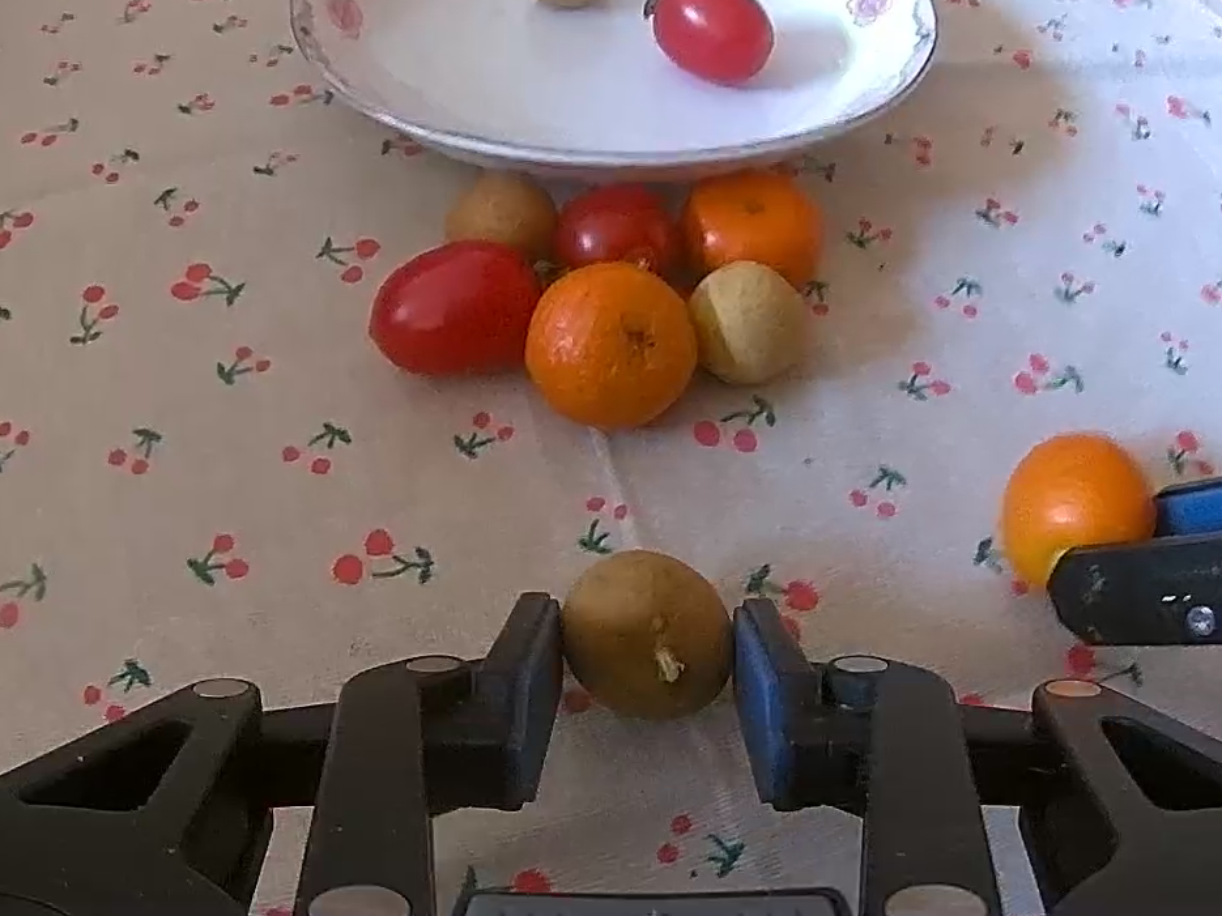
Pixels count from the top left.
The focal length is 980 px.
Operator: With only rightward moves allowed in the camera's view, which of the red tomato seen at [456, 306] or the brown round fruit seen at [644, 630] should be moved to close the gap between them?
Robot: the red tomato
Operator: Would shoving the white flowered plate seen at [420, 22] rightward bring it closer to the middle of the picture?
Robot: yes
Operator: If the camera focused exactly on the cherry tomato seen at [703, 16], would the brown round fruit seen at [644, 630] be blurred because it lies in front of the focus or behind the focus?
Robot: in front of the focus
Operator: Moving the brown round fruit seen at [644, 630] only sideways to close the gap with the red tomato seen at [456, 306], does it go right or left?
Robot: left
